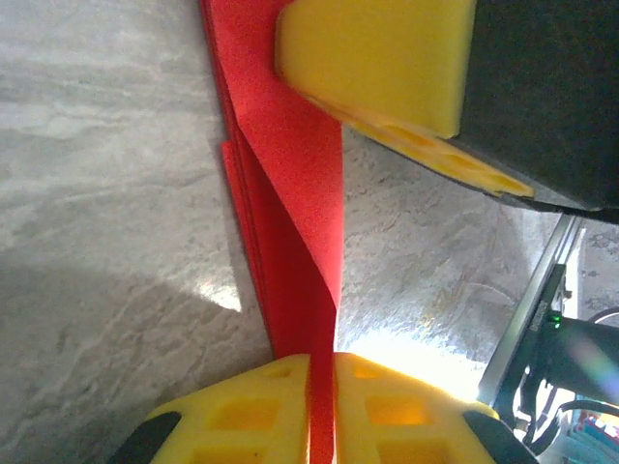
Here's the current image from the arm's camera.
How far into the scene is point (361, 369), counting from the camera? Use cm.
8.1 centimeters
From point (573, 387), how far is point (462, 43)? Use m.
0.348 meters
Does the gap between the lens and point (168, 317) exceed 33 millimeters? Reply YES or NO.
YES
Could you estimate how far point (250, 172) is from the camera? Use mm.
79 millimeters
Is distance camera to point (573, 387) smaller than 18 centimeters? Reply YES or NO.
NO
